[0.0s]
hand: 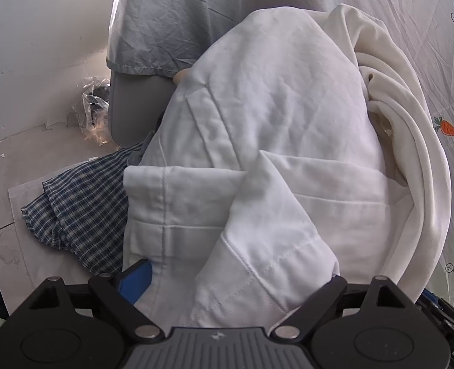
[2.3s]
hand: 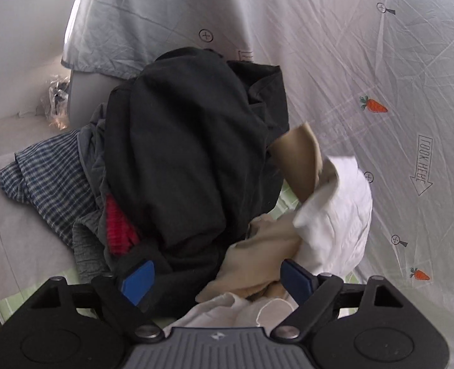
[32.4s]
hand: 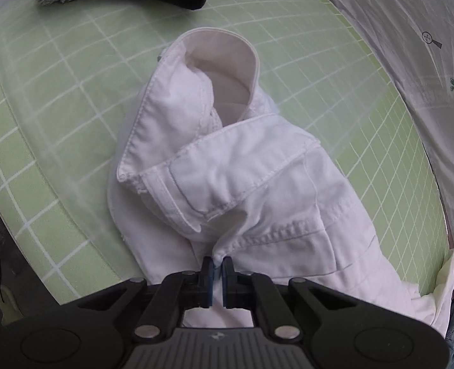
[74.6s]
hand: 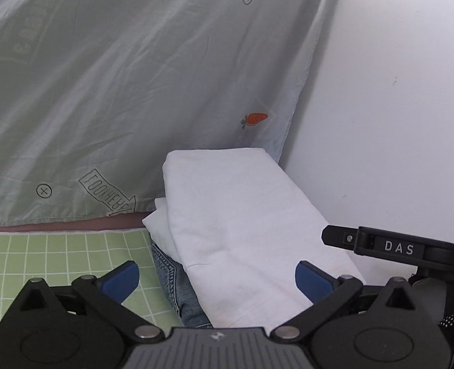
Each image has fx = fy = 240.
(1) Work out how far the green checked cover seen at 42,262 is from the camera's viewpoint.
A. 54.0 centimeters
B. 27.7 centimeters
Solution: B
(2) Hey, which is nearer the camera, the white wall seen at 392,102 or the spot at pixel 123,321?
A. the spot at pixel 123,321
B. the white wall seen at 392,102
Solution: A
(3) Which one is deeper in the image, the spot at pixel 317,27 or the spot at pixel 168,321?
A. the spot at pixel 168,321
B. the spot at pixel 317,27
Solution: B
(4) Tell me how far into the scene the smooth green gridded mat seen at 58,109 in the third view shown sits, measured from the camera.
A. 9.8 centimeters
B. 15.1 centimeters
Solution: B
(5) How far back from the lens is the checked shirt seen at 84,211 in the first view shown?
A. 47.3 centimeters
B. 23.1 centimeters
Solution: B
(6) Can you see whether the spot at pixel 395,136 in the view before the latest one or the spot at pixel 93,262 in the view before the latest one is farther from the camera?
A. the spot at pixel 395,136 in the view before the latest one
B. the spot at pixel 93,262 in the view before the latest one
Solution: A
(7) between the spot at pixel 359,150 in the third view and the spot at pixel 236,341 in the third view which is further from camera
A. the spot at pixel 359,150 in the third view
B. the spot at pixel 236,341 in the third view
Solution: A
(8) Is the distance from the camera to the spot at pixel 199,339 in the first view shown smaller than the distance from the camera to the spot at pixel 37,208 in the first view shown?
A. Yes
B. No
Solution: A
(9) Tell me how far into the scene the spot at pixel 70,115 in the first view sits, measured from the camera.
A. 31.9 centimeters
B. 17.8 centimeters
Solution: A
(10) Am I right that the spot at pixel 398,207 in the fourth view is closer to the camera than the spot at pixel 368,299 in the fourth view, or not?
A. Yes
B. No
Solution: B
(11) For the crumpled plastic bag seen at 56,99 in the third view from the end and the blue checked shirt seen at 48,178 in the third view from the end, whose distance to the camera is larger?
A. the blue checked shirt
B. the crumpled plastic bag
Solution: B
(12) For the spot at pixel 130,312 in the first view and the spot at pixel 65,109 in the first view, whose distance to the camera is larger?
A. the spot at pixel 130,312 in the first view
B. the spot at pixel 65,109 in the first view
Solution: B
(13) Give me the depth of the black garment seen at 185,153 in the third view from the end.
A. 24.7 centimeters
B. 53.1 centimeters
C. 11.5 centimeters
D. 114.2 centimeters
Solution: A
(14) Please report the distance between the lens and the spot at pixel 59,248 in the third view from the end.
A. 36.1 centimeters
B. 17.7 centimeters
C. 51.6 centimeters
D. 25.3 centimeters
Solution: D
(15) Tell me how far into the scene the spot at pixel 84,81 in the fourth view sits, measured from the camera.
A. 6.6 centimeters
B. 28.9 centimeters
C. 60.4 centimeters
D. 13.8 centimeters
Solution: B
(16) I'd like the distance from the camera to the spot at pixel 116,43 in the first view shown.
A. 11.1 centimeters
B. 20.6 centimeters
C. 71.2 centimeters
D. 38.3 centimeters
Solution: B
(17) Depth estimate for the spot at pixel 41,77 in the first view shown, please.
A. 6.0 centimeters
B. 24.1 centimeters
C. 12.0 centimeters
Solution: B
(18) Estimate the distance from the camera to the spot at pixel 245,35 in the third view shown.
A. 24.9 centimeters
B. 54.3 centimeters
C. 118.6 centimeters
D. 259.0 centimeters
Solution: A
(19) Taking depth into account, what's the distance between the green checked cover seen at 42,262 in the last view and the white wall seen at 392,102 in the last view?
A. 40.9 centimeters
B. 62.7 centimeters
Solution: B
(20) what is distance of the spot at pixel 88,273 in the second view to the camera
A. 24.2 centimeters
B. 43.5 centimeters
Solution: A
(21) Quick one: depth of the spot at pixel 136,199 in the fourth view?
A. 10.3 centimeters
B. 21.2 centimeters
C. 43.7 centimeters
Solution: C
